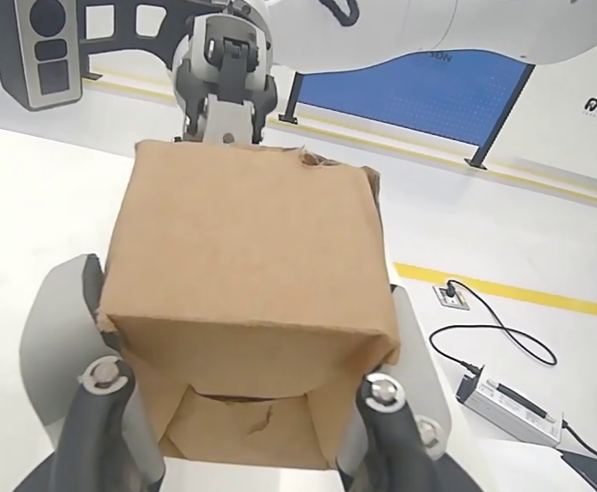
Of the spot at (191, 181) and the spot at (495, 113), the one farther from the camera is the spot at (495, 113).
The camera sees the carton seen at (249, 242) at a depth of 4.1 inches.
In the depth comparison of the spot at (575, 141) and the spot at (113, 208), the closer one is the spot at (113, 208).
